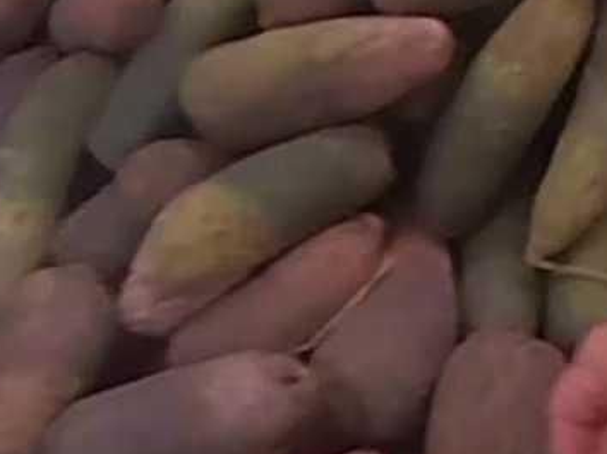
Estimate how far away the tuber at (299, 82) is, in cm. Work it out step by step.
Opposite edges: (183, 112), (452, 33)
Physical size ≈ 17.5 cm
Size in the image = √((452 − 183)² + (112 − 33)²) = 280 px
Focal length ≈ 1230 px
Depth = focal length × physical size ÷ size in the image = 1230 × 17.5 ÷ 280 = 76.9 cm
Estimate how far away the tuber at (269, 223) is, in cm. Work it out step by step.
Opposite edges: (118, 304), (383, 133)
Physical size ≈ 19.4 cm
Size in the image = √((383 − 118)² + (304 − 133)²) = 315 px
Depth = focal length × physical size ÷ size in the image = 1230 × 19.4 ÷ 315 = 75.8 cm
